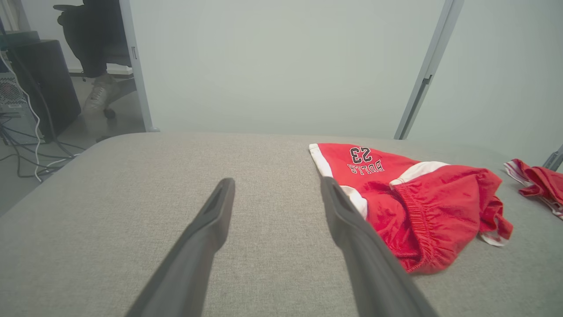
Between the spot at pixel (455,271) and the spot at pixel (358,132), the object deeper in the scene is the spot at pixel (358,132).
Between the spot at pixel (485,178) and the spot at pixel (46,122), the object deeper in the scene is the spot at pixel (46,122).
Between the spot at pixel (54,45) and the spot at pixel (357,232), the object deeper in the scene is the spot at pixel (54,45).
